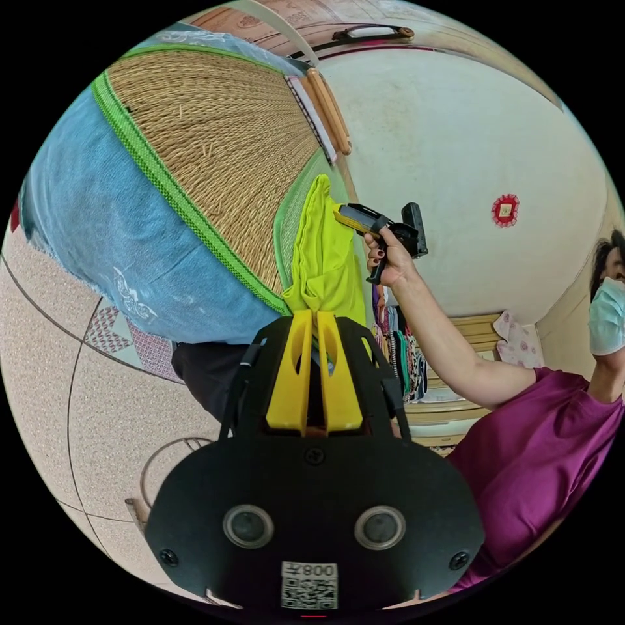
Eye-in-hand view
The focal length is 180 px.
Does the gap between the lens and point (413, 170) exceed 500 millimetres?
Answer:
yes
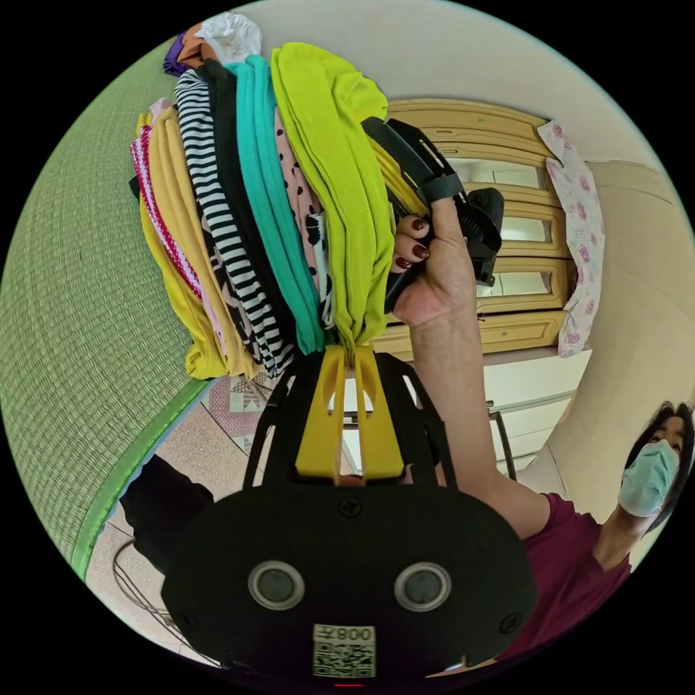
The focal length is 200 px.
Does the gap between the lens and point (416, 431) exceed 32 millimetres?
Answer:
yes
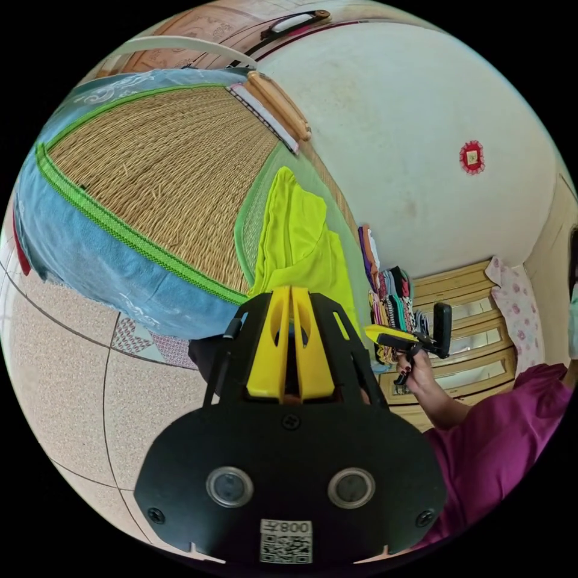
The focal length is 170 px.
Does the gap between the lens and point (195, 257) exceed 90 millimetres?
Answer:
yes
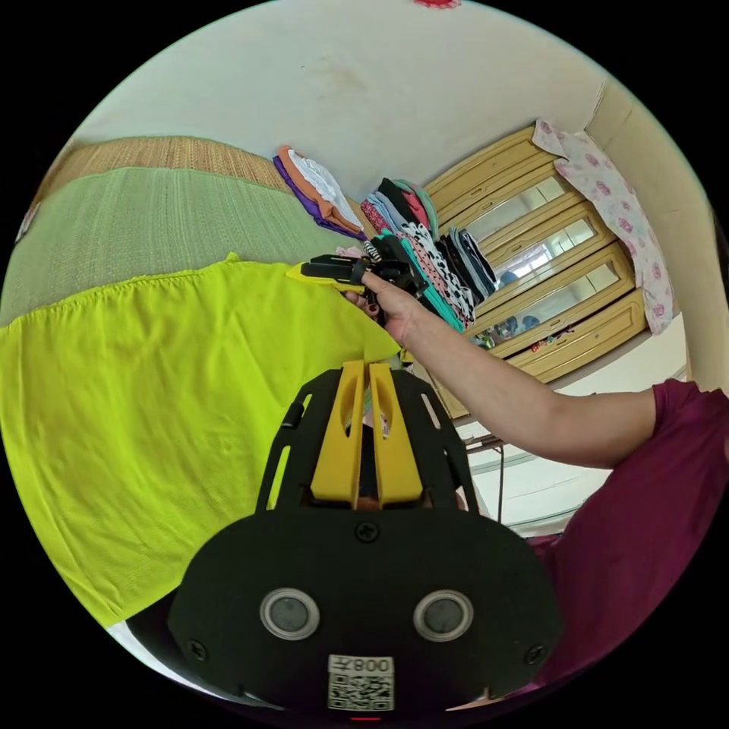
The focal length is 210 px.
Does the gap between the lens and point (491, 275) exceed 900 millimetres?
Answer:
yes
